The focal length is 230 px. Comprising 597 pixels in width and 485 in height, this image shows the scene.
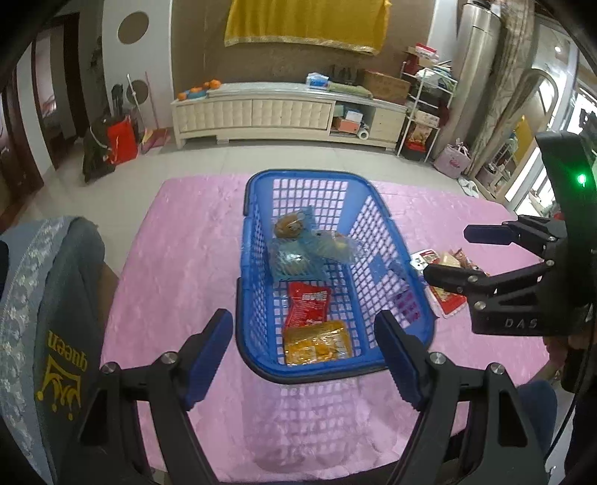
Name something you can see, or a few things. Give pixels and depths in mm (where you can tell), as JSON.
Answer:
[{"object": "blue mesh basket", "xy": [299, 172]}, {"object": "grey garment", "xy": [56, 299]}, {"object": "red packet", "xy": [310, 302], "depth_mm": 317}, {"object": "pink table cover", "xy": [179, 261], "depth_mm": 343}, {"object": "brown bun pack", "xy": [289, 226], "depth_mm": 333}, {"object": "long pale cabinet", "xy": [261, 108], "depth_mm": 1307}]

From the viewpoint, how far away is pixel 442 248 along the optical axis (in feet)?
1.425

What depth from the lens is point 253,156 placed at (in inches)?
54.66

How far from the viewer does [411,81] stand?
1285 millimetres

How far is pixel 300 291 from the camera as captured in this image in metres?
0.326

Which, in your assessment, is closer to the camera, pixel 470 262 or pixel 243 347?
pixel 243 347

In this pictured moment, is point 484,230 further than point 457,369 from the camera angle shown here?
Yes

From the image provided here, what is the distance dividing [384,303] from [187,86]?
80.21 inches

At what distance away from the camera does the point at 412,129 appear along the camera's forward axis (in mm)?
1480

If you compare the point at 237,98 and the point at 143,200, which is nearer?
the point at 143,200

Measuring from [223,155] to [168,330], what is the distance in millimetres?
1386

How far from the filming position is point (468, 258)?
42.8 centimetres

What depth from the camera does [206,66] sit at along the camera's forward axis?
1.228 m

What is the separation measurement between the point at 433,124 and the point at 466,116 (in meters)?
0.392

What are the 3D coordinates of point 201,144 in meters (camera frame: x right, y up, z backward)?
(-0.760, 0.801, -1.469)

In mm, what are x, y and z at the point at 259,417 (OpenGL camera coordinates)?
(-52, -201, -219)

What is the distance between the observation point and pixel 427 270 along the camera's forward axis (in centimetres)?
15.4

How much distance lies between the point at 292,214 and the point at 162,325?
25.5 centimetres
